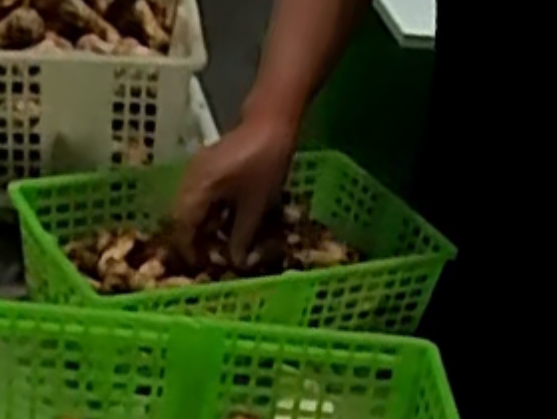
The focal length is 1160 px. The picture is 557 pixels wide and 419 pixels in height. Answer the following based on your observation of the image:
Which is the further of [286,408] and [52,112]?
[52,112]

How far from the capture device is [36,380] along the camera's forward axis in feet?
2.64

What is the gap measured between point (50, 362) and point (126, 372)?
0.172 ft

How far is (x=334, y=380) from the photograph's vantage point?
0.81m

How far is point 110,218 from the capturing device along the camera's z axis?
999 millimetres

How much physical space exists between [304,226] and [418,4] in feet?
1.95

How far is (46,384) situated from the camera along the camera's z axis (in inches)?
31.65

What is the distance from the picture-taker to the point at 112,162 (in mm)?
1039

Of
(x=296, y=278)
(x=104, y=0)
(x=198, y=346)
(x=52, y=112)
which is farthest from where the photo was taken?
(x=104, y=0)

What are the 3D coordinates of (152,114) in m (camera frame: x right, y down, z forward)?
(-0.110, -0.082, 1.013)

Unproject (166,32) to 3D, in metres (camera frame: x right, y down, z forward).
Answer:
(-0.109, -0.172, 1.132)

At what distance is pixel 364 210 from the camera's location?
104.4 centimetres

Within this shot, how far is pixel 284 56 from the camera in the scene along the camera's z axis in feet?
3.16

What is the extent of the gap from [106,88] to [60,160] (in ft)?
0.27

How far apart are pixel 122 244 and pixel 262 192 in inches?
5.53

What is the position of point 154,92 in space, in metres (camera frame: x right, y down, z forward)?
(-0.107, -0.100, 1.001)

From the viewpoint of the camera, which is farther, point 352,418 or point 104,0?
point 104,0

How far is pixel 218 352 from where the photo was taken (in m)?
0.80

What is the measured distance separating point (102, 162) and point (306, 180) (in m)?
0.19

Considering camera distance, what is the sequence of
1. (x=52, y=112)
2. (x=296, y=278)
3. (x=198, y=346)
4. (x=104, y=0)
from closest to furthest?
(x=198, y=346) → (x=296, y=278) → (x=52, y=112) → (x=104, y=0)

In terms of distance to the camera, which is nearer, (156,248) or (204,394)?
(204,394)

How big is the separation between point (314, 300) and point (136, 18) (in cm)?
38.3

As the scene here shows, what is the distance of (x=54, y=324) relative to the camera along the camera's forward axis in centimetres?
78.2
